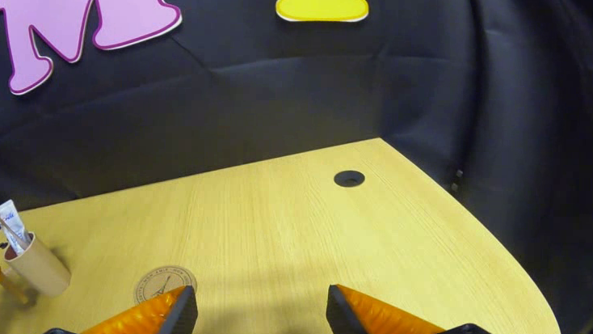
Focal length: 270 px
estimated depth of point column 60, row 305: 8.3 inches
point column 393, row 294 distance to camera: 9.4 inches
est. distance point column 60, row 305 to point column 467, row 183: 33.6 inches
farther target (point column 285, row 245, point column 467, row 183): Point column 467, row 183
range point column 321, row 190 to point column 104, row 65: 17.8 inches
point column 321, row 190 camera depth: 17.5 inches
